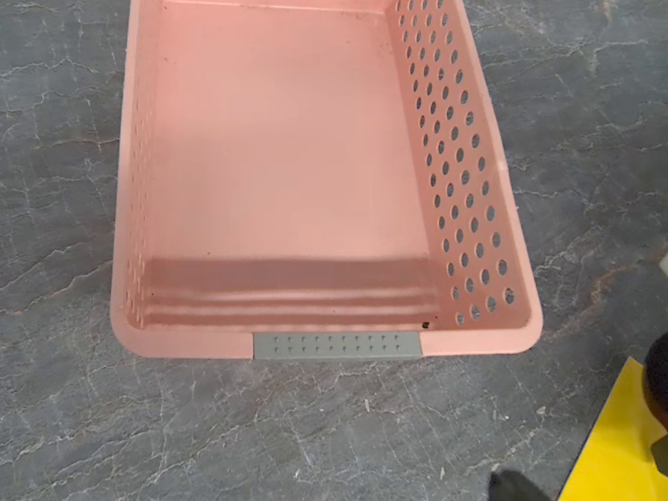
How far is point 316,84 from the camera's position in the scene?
38.9 cm

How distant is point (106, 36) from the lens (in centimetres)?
35.7

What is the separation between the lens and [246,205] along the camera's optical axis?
339mm

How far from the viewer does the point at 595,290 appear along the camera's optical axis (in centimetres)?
39.4

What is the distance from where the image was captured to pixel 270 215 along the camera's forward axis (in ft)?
1.12

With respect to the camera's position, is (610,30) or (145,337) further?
(610,30)

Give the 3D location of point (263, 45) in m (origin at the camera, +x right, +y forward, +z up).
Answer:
(-0.058, 0.388, 0.154)

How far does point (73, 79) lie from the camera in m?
0.34

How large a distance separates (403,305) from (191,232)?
146mm

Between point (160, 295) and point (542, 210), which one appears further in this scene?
point (542, 210)

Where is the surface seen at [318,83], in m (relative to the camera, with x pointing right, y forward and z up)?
(-0.015, 0.389, 0.123)

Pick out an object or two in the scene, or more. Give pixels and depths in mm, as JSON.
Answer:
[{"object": "pink perforated basket", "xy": [285, 132], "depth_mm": 367}]

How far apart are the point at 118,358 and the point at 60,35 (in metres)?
0.24

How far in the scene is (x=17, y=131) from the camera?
31.2cm

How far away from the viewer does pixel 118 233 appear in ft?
0.74

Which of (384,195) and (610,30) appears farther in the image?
(610,30)

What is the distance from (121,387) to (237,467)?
0.08 m

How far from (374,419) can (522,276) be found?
116 mm
